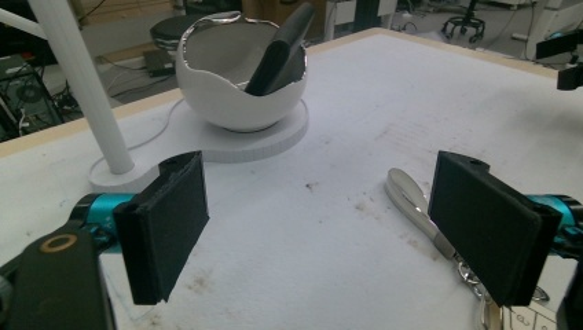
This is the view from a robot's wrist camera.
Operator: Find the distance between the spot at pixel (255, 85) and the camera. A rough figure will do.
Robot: about 27 cm
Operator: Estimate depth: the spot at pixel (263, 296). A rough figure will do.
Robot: about 20 cm
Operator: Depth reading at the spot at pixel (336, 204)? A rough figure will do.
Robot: about 26 cm
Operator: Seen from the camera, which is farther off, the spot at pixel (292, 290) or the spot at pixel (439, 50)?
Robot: the spot at pixel (439, 50)
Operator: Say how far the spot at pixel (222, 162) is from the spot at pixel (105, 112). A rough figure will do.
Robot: about 11 cm
